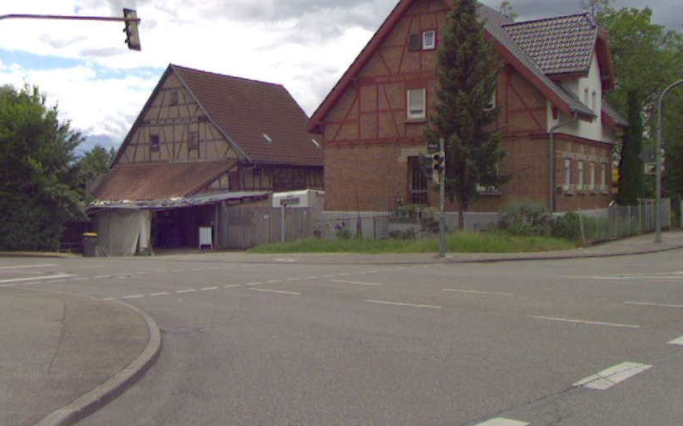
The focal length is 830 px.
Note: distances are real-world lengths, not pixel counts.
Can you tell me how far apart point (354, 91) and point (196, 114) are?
53.9ft

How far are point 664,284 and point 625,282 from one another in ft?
2.24

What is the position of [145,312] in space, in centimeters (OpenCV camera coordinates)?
(-267, 132, 1110)

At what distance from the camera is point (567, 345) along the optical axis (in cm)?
950

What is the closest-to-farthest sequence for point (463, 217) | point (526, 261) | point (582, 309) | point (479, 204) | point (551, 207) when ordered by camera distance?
point (582, 309) → point (526, 261) → point (551, 207) → point (463, 217) → point (479, 204)

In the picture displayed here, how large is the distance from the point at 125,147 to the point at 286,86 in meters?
14.6

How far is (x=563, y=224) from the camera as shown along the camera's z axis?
98.0 ft

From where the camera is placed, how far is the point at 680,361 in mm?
8581

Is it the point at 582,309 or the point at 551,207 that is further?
the point at 551,207

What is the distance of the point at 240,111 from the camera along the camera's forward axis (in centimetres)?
5423

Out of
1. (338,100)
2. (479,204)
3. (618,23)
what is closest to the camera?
(479,204)

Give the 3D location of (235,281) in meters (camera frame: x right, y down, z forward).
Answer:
(-2.22, 1.39, 17.42)

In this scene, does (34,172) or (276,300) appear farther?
(34,172)

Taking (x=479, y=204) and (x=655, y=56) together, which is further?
(x=655, y=56)

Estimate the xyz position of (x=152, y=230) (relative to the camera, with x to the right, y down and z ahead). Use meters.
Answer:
(-10.19, 0.93, 44.14)

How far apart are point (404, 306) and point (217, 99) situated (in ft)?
137

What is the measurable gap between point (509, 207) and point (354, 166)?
29.4 feet

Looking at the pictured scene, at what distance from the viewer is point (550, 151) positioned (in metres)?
34.3

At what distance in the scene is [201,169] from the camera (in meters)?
49.5

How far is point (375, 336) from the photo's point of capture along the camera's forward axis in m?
9.75

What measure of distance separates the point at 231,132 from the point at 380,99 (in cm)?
1541

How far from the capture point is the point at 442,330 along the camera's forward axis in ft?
34.4

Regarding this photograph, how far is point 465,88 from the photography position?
31.6 metres
